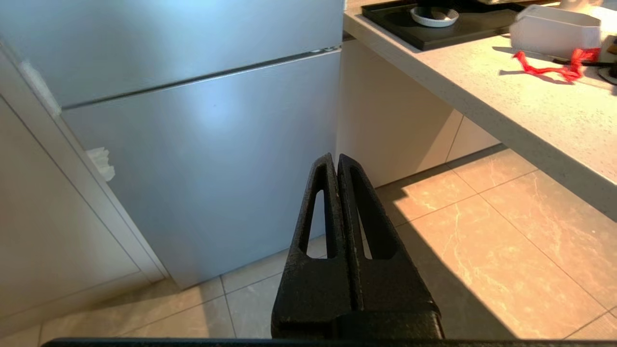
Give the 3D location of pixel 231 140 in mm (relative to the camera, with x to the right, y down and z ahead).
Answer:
(-200, -90, 815)

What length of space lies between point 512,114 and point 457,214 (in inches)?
42.28

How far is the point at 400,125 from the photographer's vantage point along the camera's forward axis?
1.196m

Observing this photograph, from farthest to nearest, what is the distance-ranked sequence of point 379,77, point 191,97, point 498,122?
1. point 379,77
2. point 191,97
3. point 498,122

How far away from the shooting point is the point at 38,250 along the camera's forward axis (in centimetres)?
89.1

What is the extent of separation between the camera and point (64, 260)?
953mm

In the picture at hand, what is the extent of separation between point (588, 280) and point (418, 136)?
0.893 m

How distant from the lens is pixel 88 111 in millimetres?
626

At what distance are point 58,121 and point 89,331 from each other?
768 millimetres

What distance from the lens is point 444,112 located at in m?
1.251

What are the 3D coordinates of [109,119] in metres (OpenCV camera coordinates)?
(-0.414, -0.116, 0.652)

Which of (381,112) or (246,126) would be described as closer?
(246,126)

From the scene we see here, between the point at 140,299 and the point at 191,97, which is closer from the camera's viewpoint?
the point at 191,97

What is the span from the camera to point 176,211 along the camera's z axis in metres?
0.895

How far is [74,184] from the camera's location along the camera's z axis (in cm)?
80.9

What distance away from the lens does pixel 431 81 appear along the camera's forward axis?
0.589 meters

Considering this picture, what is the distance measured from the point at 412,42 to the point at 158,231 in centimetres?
83.1

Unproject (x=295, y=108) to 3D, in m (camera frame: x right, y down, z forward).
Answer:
(-0.036, -0.178, 0.836)

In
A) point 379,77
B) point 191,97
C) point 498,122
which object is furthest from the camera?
point 379,77

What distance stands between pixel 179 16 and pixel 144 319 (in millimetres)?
1014

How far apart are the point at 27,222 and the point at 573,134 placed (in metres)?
1.184

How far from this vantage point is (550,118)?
1.537 feet

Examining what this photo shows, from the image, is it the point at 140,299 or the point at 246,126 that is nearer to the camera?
the point at 246,126
